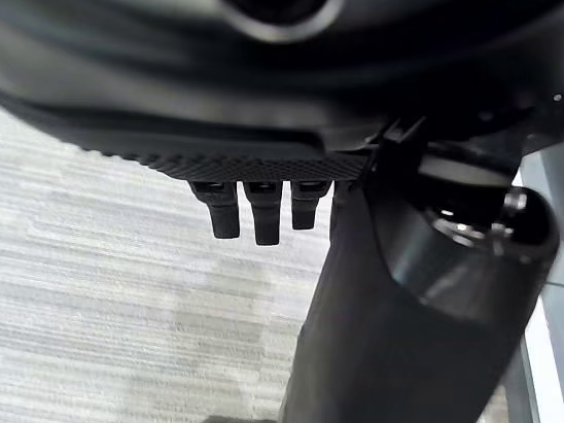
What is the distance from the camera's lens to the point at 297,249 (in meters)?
0.611

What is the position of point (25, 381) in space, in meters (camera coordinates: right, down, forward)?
(-0.396, 0.263, 0.507)

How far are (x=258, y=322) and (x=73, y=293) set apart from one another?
31.6cm

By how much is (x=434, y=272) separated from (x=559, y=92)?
4.1 centimetres

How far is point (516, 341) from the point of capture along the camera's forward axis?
0.059 metres

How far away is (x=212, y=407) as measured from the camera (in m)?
0.511

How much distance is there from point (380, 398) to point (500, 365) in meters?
0.027

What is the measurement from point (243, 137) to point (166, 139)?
17mm

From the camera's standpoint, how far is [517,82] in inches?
2.11

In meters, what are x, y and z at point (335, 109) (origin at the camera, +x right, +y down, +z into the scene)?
(0.010, -0.020, 0.060)

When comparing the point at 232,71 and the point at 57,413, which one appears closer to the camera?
the point at 232,71

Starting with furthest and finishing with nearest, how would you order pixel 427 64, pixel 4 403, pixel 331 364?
pixel 4 403 → pixel 331 364 → pixel 427 64

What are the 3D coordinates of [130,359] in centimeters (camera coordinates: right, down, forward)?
(-24.5, 24.1, 52.6)

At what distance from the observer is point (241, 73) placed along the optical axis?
5.5cm

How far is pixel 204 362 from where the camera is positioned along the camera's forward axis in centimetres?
53.1

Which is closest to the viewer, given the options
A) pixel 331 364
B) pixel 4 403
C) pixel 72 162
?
pixel 331 364

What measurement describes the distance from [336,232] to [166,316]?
21.40 inches

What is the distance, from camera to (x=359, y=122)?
62mm

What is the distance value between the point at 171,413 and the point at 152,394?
0.135 ft

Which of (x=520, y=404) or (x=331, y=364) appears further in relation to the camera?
(x=520, y=404)

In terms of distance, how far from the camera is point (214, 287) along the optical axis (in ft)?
1.877

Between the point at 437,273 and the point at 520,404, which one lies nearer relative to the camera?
the point at 437,273

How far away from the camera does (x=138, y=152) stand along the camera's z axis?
75 millimetres
